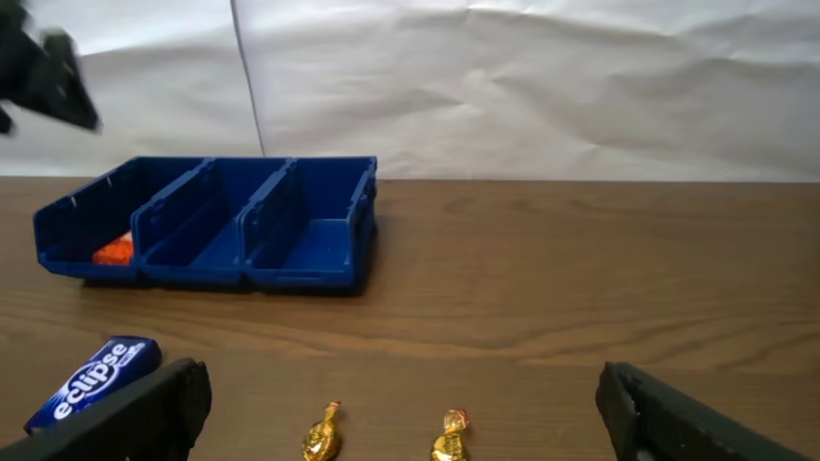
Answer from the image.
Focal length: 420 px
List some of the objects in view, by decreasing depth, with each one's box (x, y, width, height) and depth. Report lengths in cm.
1. blue plastic bin: [35, 158, 342, 130]; 45.7 cm
2. orange packet: [92, 230, 43, 35]; 41.7 cm
3. blue eclipse gum pack: [24, 336, 137, 98]; 29.6 cm

